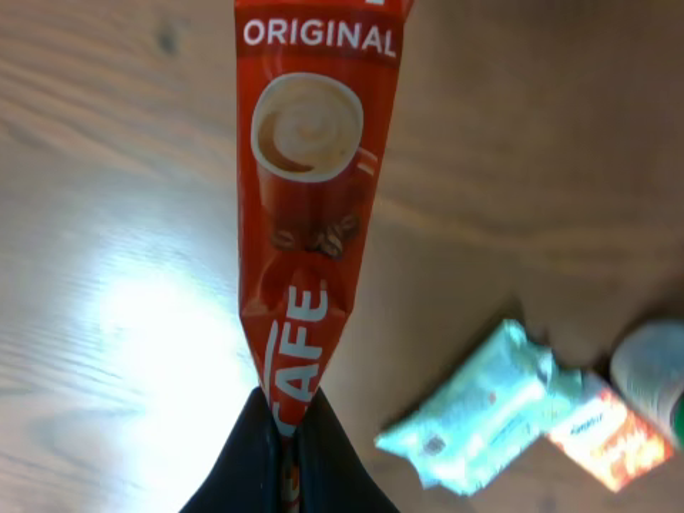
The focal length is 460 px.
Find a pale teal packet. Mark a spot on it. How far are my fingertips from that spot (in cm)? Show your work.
Where the fingertips would meet: pixel (276, 424), depth ≈ 9.5 cm
Pale teal packet: pixel (508, 396), depth ≈ 31.6 cm
Ahead = object depth - fingertip depth = 31.6 - 9.5 = 22.1 cm
Right of the fingertips ≈ 15.8 cm
Down from the fingertips ≈ 6.3 cm
Straight-line distance = √(ahead² + right² + down²) = √(22.1² + 15.8² + 6.3²) = 27.9 cm
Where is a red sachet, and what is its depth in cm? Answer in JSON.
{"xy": [318, 44], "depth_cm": 6.7}
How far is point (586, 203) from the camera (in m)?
0.300
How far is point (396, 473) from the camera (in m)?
0.366
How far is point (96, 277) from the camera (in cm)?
32.2
